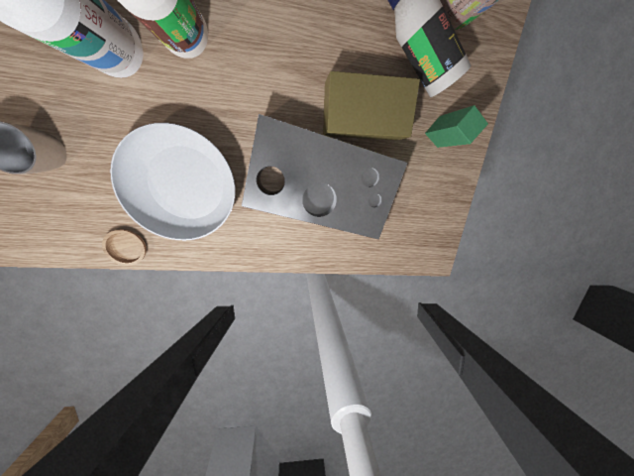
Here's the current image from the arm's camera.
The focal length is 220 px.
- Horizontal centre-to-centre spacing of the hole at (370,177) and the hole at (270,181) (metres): 0.13 m
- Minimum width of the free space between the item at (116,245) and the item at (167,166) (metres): 0.04 m
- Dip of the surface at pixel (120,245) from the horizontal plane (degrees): 0°
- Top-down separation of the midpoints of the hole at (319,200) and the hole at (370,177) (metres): 0.07 m
